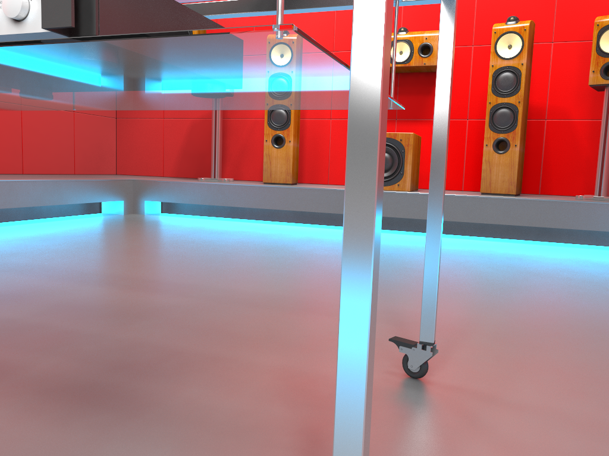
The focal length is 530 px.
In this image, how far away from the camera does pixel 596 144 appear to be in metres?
3.42

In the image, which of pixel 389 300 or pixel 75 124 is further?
pixel 75 124

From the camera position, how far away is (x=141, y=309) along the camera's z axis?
4.37 ft

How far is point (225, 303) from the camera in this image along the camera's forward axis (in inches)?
55.6

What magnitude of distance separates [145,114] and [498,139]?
2957 millimetres

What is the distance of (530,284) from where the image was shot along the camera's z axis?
182 cm

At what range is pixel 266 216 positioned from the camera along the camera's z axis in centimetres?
363

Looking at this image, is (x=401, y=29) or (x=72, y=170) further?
(x=72, y=170)

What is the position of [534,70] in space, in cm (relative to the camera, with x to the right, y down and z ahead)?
(153, -105, 351)

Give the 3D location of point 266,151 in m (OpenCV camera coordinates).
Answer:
(-0.26, -0.52, 3.61)

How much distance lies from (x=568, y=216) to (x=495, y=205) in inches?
14.6

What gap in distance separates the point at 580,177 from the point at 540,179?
0.78ft

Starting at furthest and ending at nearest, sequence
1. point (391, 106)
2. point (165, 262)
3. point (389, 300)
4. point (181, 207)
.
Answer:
1. point (181, 207)
2. point (165, 262)
3. point (389, 300)
4. point (391, 106)

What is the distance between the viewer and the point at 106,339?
1.09m

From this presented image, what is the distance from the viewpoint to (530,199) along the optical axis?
9.39ft

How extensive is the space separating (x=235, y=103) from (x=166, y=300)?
0.71 meters

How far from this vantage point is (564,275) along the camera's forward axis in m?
2.01

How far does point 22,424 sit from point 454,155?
11.2ft

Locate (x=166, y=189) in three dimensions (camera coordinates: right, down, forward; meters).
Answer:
(-0.95, -0.27, 3.65)

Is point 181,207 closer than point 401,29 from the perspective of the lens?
No

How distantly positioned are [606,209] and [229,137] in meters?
2.78

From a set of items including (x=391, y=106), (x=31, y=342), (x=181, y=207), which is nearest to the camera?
(x=391, y=106)

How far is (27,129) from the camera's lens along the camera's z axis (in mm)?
3825
